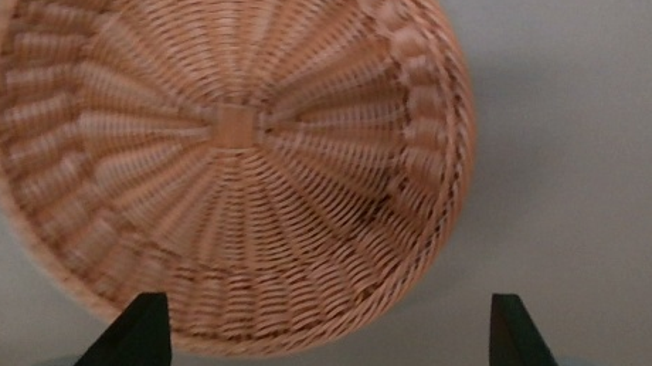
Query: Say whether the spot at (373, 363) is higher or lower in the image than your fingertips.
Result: Lower
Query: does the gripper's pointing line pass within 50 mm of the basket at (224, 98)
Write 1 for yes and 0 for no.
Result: 0
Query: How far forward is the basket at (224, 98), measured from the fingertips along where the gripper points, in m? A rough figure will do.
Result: Approximately 0.20 m
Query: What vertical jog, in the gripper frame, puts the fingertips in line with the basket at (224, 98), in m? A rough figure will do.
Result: Up by 0.04 m
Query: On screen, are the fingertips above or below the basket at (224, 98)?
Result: Below
